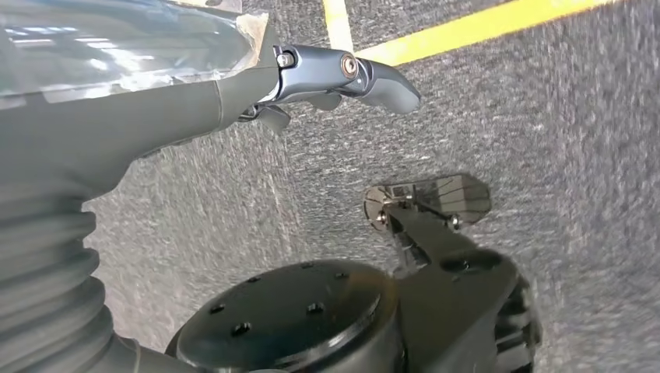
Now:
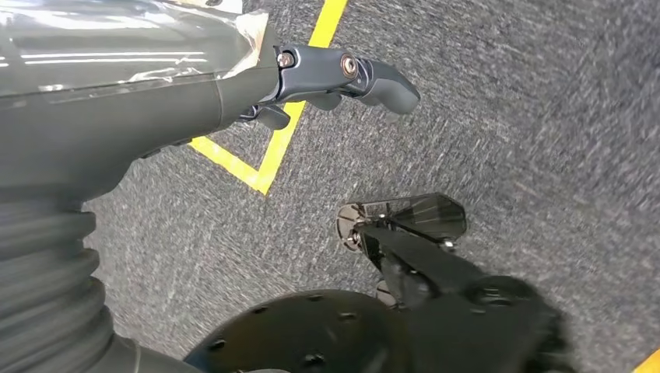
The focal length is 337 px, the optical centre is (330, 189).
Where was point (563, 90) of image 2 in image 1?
[587, 39]
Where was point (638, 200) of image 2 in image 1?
out of view
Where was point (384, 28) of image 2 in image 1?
out of view
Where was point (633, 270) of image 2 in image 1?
out of view
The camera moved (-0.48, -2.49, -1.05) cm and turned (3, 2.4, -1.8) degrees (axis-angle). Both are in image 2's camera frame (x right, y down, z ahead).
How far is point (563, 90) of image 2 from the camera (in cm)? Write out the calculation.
Match in image 1: (587, 39)
Lens distortion: small
Without the rotation = (587, 39) rotated by (-3, -2.4, 1.8) degrees = (564, 71)
Shift in y = 71 - 90 = -19 px
Pixels from centre = 71 - 189 = -118 px
Depth = (focal length · move down - pixels from centre · move ahead) / shift = (337 · (-2.49) - (-118) · (-1.05)) / (-19) = (-839.13 - 123.9) / (-19) = -963.03 / (-19) = 50.7 cm
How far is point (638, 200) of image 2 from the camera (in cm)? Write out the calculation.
Match in image 1: out of view, so can't triangulate
Depth by eye ≈ 50.0 cm
